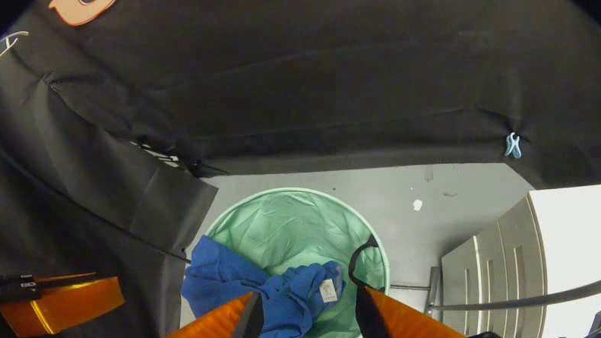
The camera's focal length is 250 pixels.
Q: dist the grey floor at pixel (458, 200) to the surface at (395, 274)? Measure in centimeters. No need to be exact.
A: 44 centimeters
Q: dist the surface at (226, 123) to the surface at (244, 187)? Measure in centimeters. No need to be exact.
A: 44 centimeters
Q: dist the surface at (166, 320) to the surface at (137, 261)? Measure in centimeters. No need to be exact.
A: 36 centimeters
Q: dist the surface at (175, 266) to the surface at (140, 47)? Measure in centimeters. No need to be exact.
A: 103 centimeters
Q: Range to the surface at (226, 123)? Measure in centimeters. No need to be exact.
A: 84 centimeters
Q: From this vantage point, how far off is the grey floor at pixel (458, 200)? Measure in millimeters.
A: 857 millimeters
